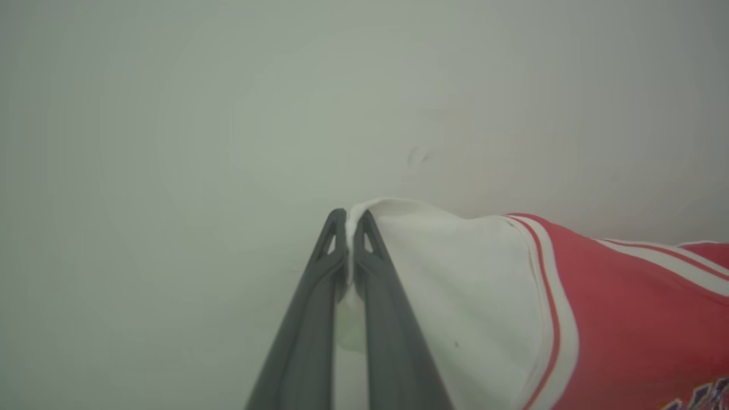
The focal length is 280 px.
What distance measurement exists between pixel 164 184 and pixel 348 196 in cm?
15.4

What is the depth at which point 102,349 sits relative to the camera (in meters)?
0.294

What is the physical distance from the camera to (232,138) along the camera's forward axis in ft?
0.714

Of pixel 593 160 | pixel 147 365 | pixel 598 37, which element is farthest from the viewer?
pixel 147 365

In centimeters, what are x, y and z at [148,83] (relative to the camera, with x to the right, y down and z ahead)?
(-16.0, -8.5, 20.3)

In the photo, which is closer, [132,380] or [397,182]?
[397,182]

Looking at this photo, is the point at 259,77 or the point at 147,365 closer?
the point at 259,77

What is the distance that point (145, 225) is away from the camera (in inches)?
9.52

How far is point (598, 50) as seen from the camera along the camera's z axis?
0.199 m

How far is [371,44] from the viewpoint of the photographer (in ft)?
0.646

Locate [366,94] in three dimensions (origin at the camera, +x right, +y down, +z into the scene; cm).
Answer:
(0.3, -7.6, 20.8)

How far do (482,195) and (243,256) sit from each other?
218 millimetres

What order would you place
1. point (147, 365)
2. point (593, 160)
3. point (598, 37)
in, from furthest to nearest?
point (147, 365)
point (593, 160)
point (598, 37)

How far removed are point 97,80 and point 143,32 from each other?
0.176 feet

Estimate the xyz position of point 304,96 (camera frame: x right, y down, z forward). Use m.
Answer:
(-0.043, -0.075, 0.208)

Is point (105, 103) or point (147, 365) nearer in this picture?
point (105, 103)

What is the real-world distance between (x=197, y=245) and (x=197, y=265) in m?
0.022

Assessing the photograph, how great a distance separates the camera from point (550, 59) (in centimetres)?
20.2

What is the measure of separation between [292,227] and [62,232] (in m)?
0.215

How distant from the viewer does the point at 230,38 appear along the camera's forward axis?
19.5cm

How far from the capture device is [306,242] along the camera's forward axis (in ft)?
0.816

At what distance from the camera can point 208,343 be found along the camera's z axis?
0.949ft

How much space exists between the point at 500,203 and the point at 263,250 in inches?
8.37
